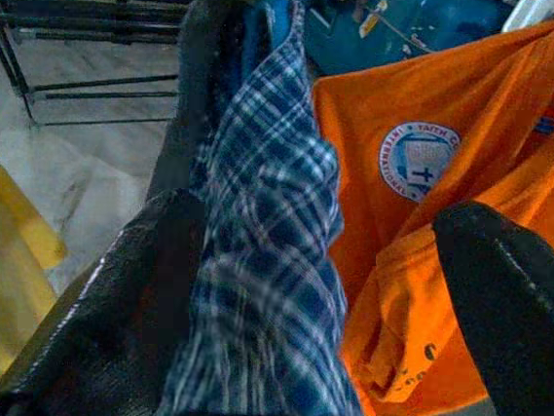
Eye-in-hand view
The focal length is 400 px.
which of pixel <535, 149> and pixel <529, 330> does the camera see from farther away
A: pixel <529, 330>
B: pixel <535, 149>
B

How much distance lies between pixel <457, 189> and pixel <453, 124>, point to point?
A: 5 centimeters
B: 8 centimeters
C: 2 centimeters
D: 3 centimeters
A

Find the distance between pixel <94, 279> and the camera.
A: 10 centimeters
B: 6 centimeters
B

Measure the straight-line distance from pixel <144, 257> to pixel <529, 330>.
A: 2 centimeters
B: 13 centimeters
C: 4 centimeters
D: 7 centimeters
D

